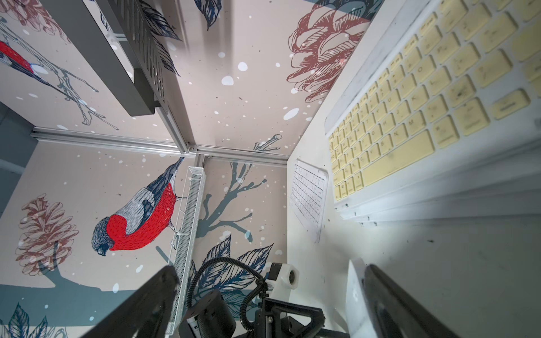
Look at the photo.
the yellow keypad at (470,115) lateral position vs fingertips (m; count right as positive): 0.126
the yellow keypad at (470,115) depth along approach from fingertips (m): 0.059
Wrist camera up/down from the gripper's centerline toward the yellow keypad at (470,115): up
